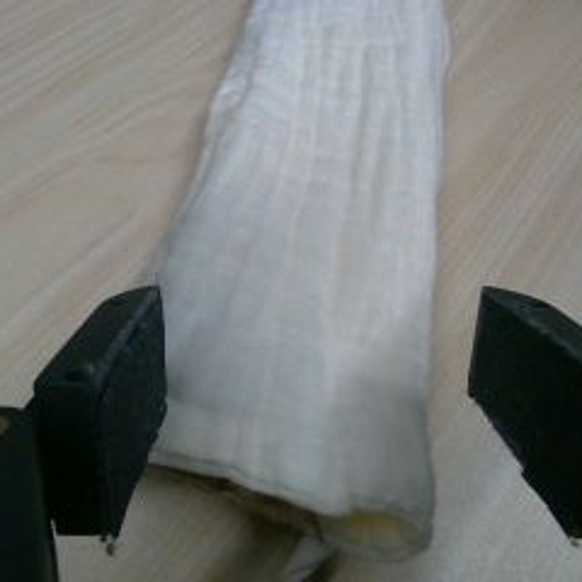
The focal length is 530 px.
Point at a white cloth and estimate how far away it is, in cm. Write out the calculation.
Pixel: (297, 263)
Edge pixels: (158, 270), (432, 279)
Size in the image = √((432 − 158)² + (279 − 270)²) = 274 px
True size ≈ 7.2 cm
Depth = focal length × true size ÷ size in the image = 530 × 7.2 ÷ 274 = 13.9 cm
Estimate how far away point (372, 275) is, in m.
0.135
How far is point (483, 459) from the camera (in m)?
0.127
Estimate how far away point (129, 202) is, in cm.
15.6
